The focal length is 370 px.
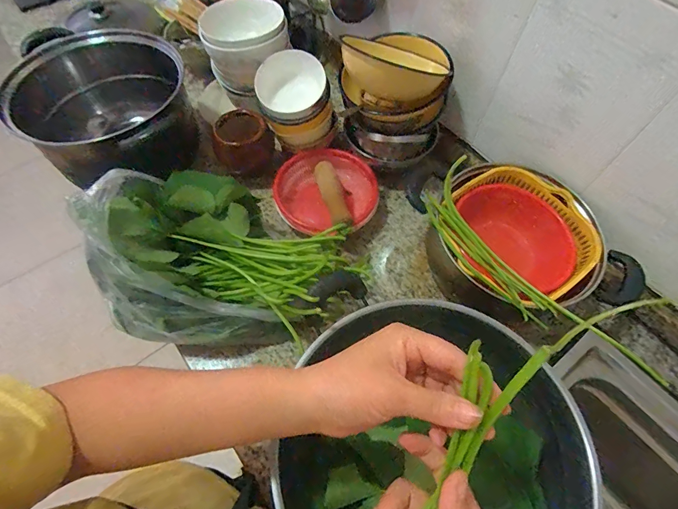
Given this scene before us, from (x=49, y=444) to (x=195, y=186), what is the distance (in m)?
0.377

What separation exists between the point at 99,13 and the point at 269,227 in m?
0.753

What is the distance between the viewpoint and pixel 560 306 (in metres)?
0.467

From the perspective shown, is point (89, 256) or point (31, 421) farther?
point (89, 256)

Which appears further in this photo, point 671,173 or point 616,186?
point 616,186

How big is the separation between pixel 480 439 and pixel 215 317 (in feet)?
1.225

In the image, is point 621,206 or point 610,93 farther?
point 621,206

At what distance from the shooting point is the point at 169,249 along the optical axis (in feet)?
1.790

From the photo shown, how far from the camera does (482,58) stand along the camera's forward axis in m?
0.572

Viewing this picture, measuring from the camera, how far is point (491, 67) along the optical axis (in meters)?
0.567

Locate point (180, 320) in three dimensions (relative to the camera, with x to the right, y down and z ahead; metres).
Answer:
(-0.208, 0.086, 0.488)

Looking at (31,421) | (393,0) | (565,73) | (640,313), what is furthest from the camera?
(393,0)

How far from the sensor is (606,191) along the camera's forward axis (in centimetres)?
53.2

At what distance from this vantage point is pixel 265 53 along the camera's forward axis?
630 millimetres

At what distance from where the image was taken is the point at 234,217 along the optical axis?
1.836ft

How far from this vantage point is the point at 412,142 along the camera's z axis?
631 mm

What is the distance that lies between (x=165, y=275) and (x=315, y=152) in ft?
1.128

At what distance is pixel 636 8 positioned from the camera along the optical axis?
1.330 ft

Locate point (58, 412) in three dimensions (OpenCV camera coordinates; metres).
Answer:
(-0.199, 0.112, 0.264)

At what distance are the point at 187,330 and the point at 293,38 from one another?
2.248 feet

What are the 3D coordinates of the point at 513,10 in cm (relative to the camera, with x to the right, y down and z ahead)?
(23.4, -32.7, 49.8)

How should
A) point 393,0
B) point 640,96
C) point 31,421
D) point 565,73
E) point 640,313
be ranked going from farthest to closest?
point 393,0 > point 640,313 > point 565,73 > point 640,96 > point 31,421

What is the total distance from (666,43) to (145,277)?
65.2 centimetres
